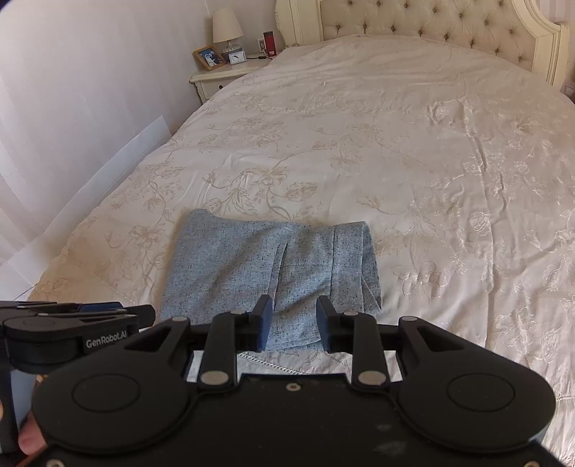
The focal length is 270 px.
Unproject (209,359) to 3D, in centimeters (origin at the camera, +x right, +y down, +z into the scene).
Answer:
(-2.3, 3.3, 6.5)

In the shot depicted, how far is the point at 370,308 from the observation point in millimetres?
309

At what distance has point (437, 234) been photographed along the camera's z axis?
0.404 metres

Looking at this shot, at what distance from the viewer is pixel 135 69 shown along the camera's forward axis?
108.9 centimetres

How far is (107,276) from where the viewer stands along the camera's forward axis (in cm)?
42.7

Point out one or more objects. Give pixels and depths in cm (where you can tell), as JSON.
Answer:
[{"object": "tufted headboard", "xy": [431, 25]}, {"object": "nightstand", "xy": [223, 77], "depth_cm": 144.1}, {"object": "cream floral bedspread", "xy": [395, 161], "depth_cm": 53.1}]

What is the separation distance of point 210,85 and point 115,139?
29.89 inches

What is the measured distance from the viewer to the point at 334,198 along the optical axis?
0.480 meters

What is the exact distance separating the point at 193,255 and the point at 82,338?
0.306 metres

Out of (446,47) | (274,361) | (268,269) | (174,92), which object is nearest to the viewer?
(274,361)

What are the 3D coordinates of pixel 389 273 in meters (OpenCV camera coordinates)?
(0.141, 0.050, 0.376)

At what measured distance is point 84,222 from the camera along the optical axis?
54.1 cm

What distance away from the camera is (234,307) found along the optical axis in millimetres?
321

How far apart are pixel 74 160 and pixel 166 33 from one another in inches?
38.25

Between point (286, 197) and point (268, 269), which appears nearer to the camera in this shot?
point (268, 269)

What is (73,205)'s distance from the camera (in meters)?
0.970

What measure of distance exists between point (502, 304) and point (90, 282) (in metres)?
0.744

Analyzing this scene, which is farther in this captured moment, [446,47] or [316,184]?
[446,47]
